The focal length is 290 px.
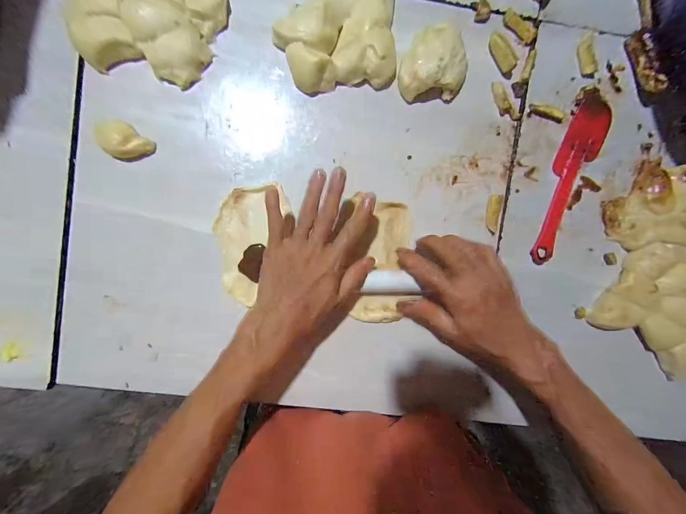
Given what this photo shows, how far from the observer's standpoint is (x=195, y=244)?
1.201 ft

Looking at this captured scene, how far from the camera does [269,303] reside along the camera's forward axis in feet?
0.894

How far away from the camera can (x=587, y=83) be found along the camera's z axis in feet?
1.148

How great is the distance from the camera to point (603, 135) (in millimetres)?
353

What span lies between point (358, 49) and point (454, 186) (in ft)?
0.619

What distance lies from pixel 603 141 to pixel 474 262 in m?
0.241

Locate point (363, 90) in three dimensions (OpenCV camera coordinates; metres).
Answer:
(0.024, -0.194, 0.339)

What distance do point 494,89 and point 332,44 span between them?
0.646ft

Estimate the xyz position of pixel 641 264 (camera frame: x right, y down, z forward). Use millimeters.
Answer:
(367, 9, 357)

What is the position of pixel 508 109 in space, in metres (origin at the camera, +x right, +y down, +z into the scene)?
(0.197, -0.176, 0.347)

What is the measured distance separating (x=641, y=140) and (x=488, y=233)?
0.225 metres

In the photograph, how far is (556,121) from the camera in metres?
0.356

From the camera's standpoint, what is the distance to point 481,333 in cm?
28.9

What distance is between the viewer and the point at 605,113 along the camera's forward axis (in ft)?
1.156

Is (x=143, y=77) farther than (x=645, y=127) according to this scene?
No

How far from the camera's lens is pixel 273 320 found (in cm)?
27.1

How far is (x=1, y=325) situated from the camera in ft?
1.126

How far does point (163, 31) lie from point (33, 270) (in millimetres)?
337

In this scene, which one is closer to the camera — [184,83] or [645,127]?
[184,83]

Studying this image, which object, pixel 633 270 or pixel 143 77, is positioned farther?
pixel 633 270

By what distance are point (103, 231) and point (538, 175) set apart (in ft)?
1.714
